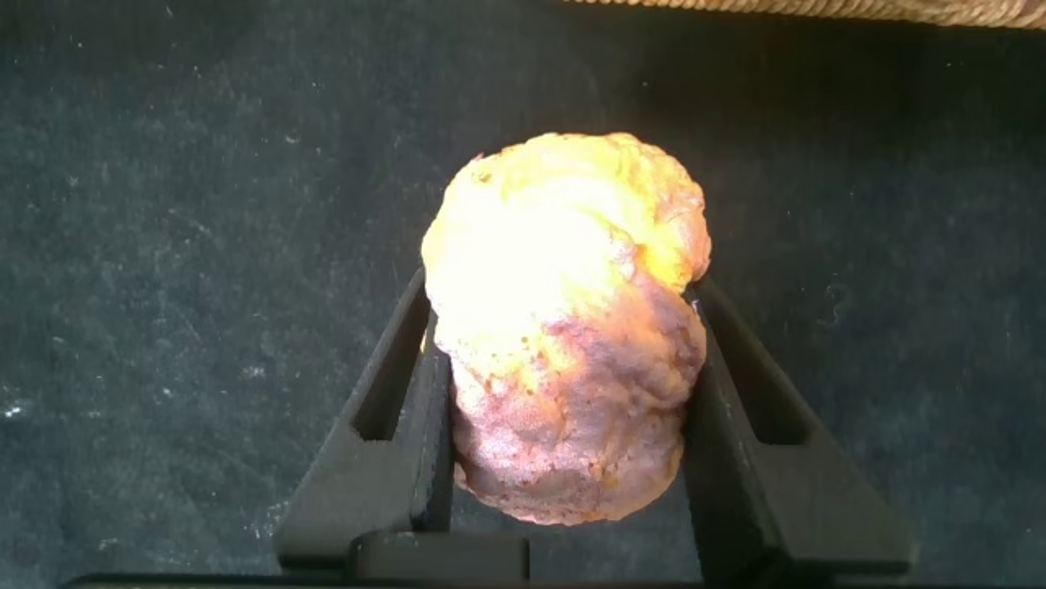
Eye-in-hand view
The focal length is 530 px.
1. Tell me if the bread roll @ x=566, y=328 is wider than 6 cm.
No.
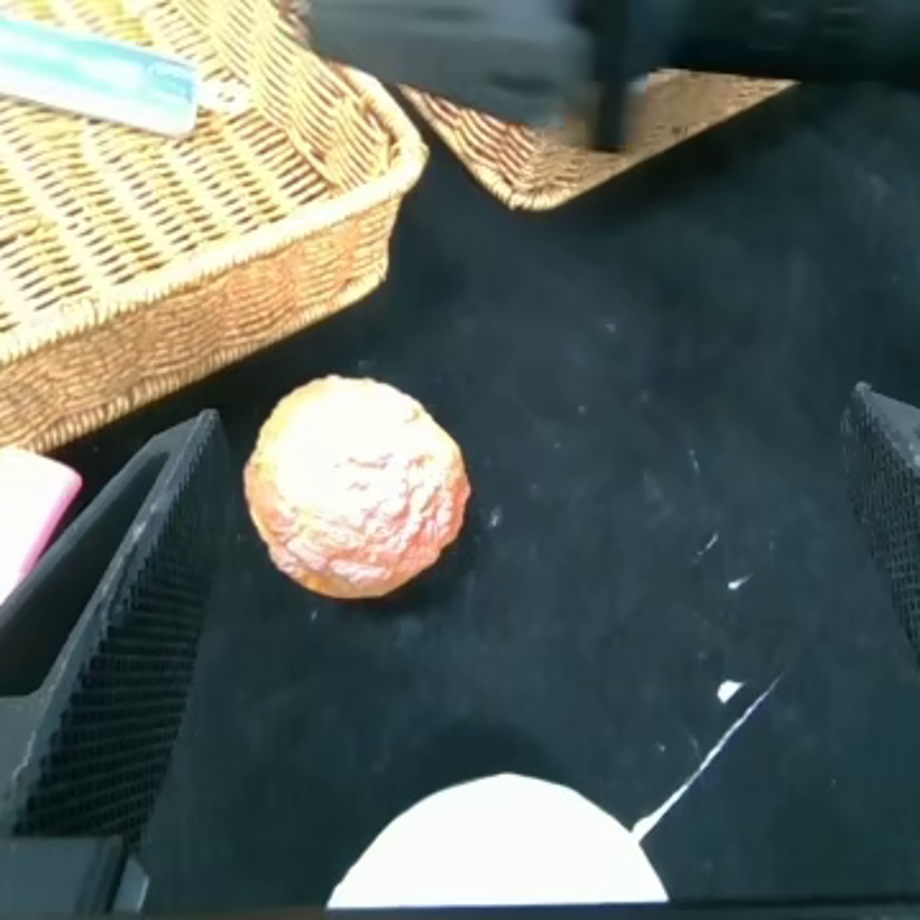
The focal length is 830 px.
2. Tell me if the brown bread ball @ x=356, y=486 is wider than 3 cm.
Yes.
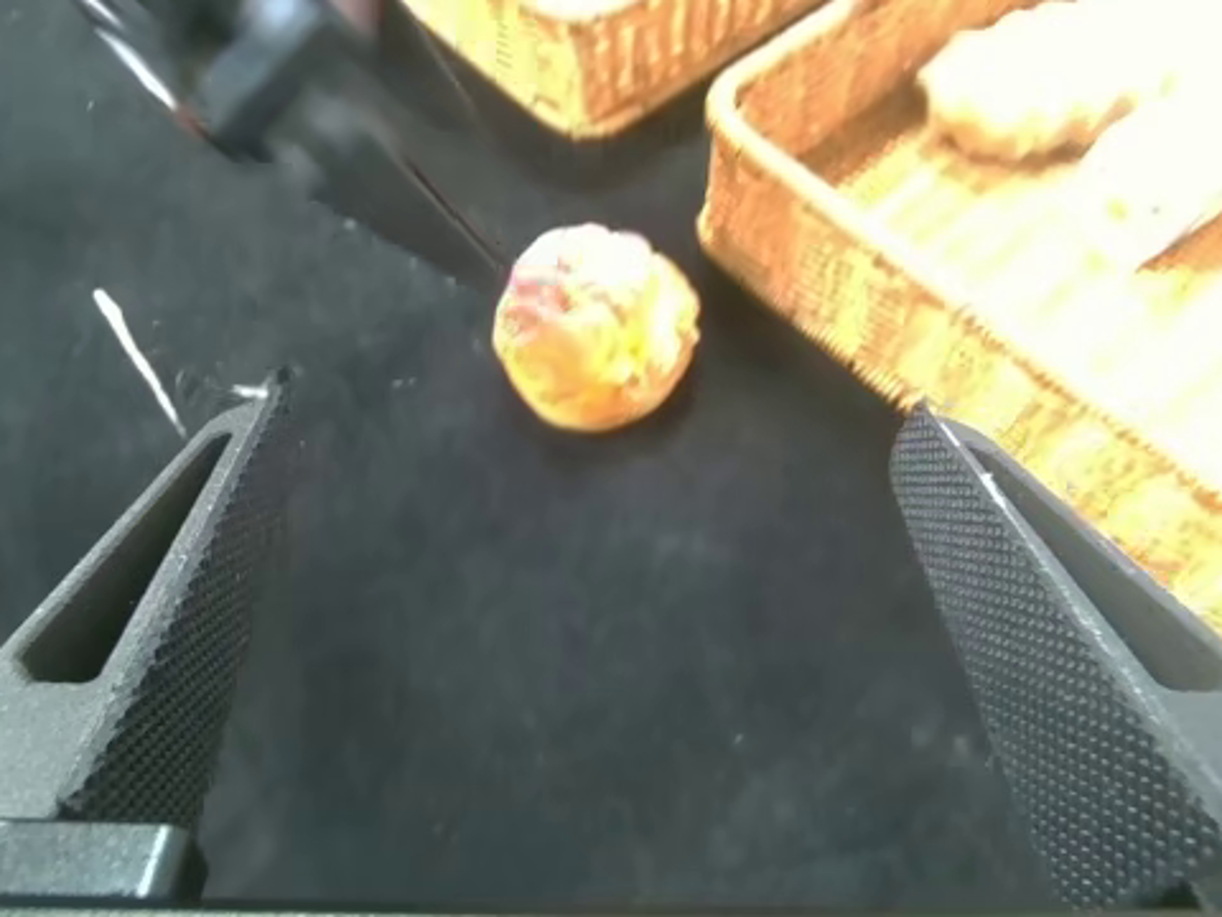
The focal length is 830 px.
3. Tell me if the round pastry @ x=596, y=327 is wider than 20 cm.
No.
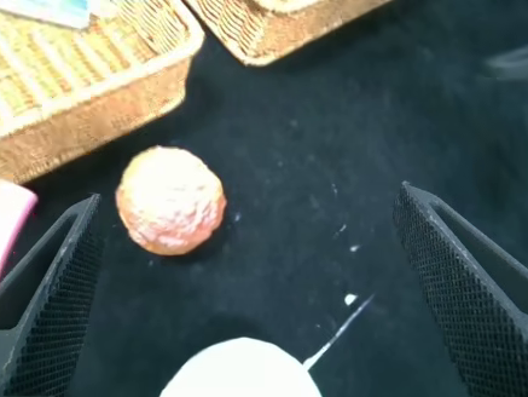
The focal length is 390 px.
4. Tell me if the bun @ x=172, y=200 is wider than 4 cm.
Yes.
